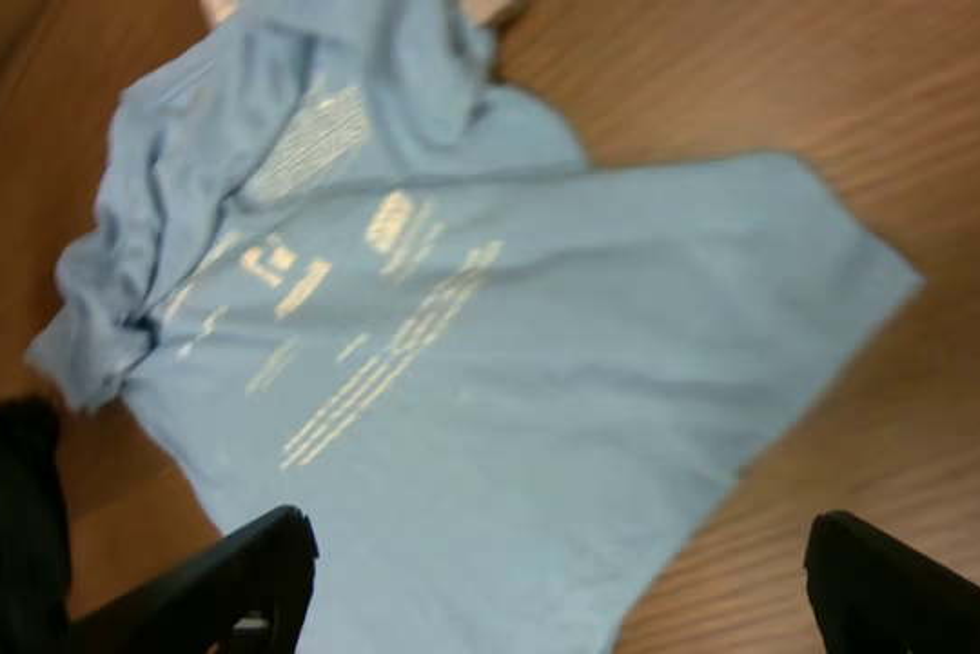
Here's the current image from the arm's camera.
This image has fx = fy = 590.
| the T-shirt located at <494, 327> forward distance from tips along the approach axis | 25.1 cm |
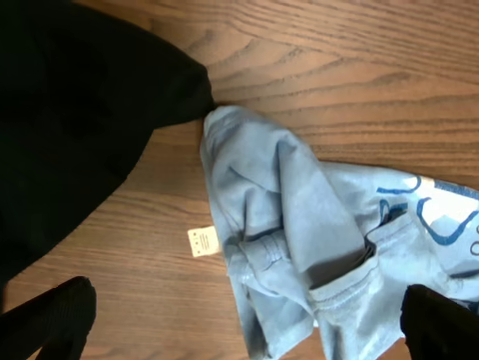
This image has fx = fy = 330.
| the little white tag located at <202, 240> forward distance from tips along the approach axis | 15.0 cm |
